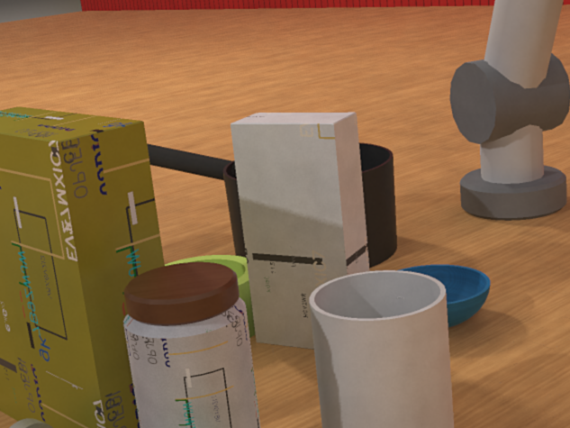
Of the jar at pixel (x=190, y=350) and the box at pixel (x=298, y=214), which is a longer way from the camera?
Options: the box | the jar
the box
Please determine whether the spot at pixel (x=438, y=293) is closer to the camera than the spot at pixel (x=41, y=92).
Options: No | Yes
Yes
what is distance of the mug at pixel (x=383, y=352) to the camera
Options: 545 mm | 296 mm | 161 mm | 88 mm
545 mm
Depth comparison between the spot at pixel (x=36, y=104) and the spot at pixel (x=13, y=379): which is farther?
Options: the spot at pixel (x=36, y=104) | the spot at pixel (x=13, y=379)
the spot at pixel (x=36, y=104)
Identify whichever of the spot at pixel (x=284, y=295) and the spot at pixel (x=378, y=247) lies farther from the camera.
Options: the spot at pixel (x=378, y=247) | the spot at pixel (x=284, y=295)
the spot at pixel (x=378, y=247)
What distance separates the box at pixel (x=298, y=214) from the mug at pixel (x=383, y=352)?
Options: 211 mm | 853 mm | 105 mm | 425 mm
211 mm
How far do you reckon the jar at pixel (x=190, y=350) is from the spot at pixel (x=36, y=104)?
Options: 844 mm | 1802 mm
1802 mm
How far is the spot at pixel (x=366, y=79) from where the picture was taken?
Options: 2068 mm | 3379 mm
2068 mm
